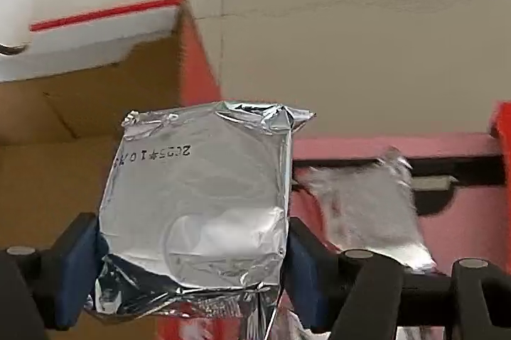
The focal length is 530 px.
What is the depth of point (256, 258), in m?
0.122
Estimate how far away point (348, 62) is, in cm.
72.1
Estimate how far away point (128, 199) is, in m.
0.138
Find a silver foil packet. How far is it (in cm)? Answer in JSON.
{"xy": [198, 187], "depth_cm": 13.6}
